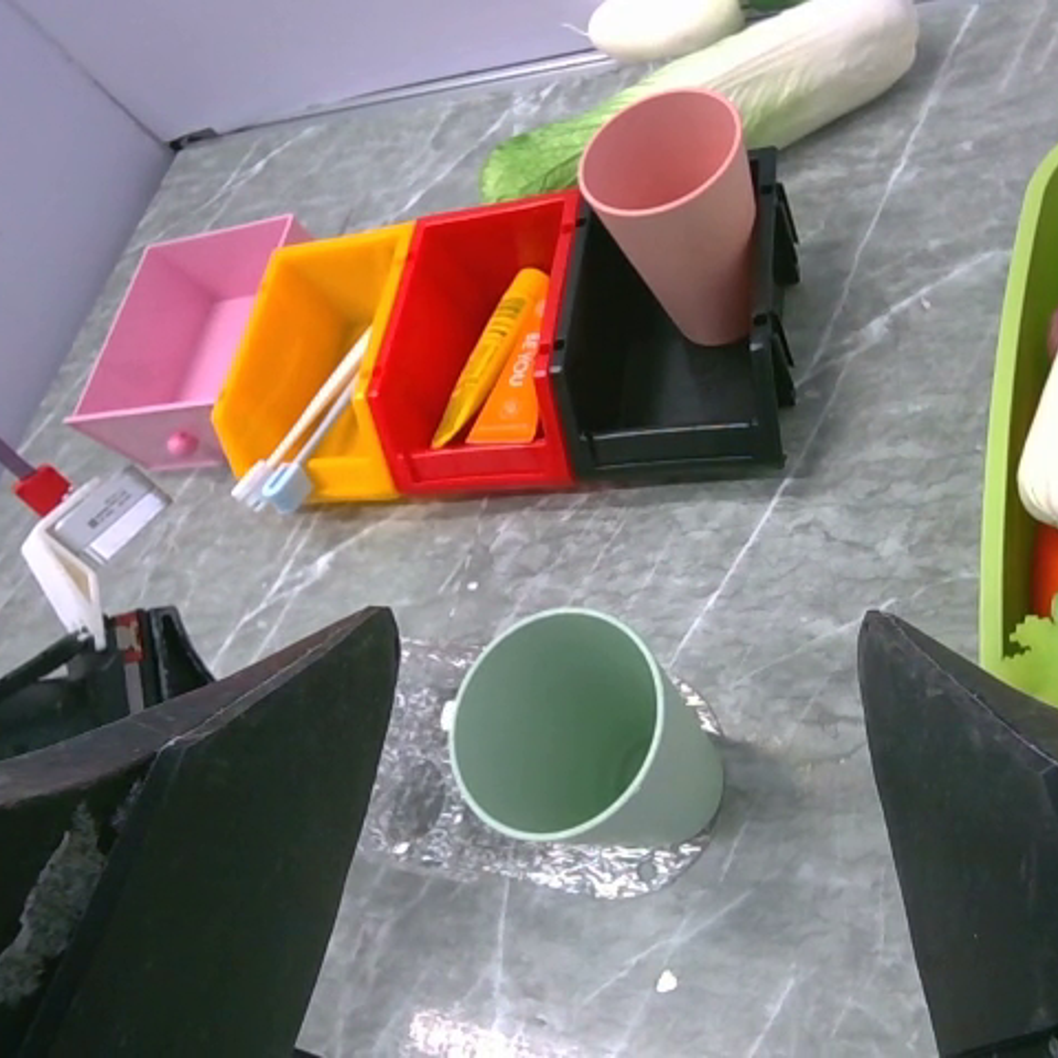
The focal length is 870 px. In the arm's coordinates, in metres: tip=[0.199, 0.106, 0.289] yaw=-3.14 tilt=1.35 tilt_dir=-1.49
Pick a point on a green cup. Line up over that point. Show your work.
Green cup: pixel (576, 739)
Spot straight below the gripper: (869, 832)
Error right in the picture ≈ -0.121 m
Error up in the picture ≈ 0.039 m
Picture right, in the arm's axes = (cos(yaw), sin(yaw)) = (cos(-3.14), sin(-3.14)) = (-1.000, -0.002)
Picture up, in the arm's axes = (-sin(yaw), cos(yaw)) = (0.002, -1.000)
Move = error right × picture right + error up × picture up = -0.121 × (-1.000, -0.002) + 0.039 × (0.002, -1.000) = (0.121, -0.039) m
New position = tip + move = (0.199, 0.106) + (0.121, -0.039) = (0.320, 0.067) m
Length of the move = √(0.121² + (-0.039)²) = 0.127 m
Already lined up (within 0.02 m)? 0.127 ≥ 0.02, so no
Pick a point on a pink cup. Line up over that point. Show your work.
Pink cup: pixel (664, 170)
Spot straight below the gripper: (869, 832)
Error right in the picture ≈ -0.062 m
Error up in the picture ≈ 0.339 m
Picture right, in the arm's axes = (cos(yaw), sin(yaw)) = (cos(-3.14), sin(-3.14)) = (-1.000, -0.002)
Picture up, in the arm's axes = (-sin(yaw), cos(yaw)) = (0.002, -1.000)
Move = error right × picture right + error up × picture up = -0.062 × (-1.000, -0.002) + 0.339 × (0.002, -1.000) = (0.063, -0.339) m
New position = tip + move = (0.199, 0.106) + (0.063, -0.339) = (0.262, -0.233) m
Length of the move = √(0.063² + (-0.339)²) = 0.345 m
Already lined up (within 0.02 m)? 0.345 ≥ 0.02, so no
